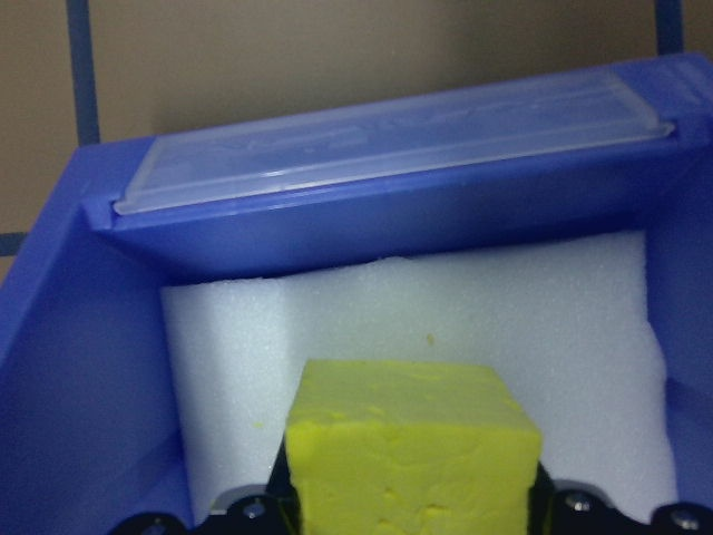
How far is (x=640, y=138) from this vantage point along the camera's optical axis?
0.151 metres

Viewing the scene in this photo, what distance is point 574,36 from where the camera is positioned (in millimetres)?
217

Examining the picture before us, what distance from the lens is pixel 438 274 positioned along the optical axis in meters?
0.195

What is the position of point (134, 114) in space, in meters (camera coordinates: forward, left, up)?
(0.234, 0.103, 0.070)

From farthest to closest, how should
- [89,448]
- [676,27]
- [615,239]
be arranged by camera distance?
[676,27]
[615,239]
[89,448]

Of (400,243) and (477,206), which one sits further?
(400,243)

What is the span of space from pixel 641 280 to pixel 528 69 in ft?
0.326

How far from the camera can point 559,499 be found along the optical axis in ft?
0.360

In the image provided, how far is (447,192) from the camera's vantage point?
15.9 cm

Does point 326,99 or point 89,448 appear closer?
point 89,448

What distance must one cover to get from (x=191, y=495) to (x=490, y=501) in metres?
0.122

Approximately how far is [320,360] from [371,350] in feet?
0.065

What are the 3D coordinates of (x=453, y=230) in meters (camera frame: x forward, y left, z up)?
(0.183, -0.033, 0.013)

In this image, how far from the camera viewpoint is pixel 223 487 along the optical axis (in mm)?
202

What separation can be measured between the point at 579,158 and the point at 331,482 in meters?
0.116

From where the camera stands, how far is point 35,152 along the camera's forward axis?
0.239 metres

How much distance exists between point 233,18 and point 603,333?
0.202 m

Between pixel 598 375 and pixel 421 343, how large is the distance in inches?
2.59

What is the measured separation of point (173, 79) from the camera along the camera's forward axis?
0.761 feet

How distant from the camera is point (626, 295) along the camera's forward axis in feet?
0.620

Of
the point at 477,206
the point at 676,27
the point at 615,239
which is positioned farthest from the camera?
the point at 676,27

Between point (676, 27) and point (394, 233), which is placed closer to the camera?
point (394, 233)

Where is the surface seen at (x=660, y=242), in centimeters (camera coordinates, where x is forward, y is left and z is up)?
(17.8, -10.4, 0.9)
